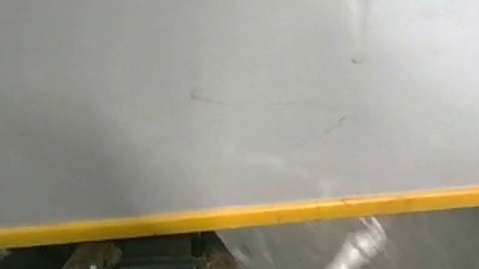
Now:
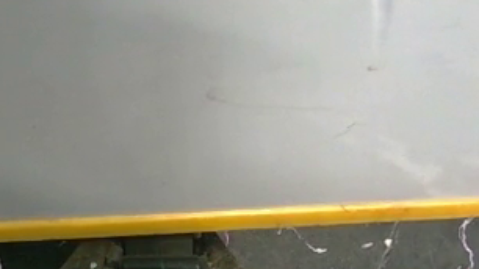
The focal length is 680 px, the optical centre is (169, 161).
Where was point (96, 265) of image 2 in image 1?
on the gripper
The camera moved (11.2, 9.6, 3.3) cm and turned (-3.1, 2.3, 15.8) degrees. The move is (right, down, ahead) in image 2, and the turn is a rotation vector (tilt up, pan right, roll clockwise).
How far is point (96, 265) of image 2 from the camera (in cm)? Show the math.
Match in image 1: it moves with the camera, so can't triangulate
Estimated depth ≈ 11.6 cm
